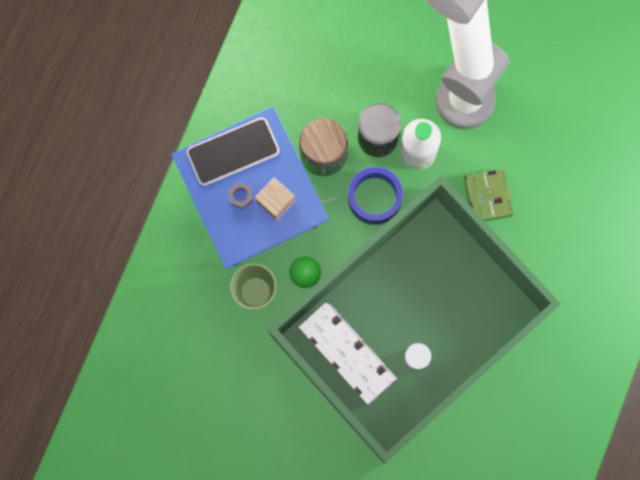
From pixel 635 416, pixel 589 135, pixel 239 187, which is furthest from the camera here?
pixel 635 416

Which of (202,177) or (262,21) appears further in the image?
(262,21)

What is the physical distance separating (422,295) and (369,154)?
27.2cm

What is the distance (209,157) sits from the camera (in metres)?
2.372

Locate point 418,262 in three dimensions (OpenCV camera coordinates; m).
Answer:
(0.176, 0.040, 2.463)

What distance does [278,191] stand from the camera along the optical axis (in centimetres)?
232.0

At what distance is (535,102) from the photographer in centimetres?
251.5

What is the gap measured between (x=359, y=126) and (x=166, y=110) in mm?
864

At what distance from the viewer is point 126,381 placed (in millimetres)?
2434

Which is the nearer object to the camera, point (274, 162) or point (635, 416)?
point (274, 162)

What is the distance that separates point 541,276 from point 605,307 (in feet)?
0.411

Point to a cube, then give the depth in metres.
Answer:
(275,199), 2.318 metres

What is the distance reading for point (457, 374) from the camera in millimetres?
2428

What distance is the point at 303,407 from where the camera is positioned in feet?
7.951

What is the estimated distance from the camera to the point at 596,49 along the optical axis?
2531 mm

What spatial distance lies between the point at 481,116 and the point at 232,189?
1.566ft

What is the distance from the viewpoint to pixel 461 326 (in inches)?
96.16

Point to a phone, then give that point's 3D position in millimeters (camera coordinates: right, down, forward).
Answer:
(233, 151), at (-149, -153, 2373)

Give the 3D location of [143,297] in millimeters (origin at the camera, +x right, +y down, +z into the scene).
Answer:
(-315, 103, 2460)
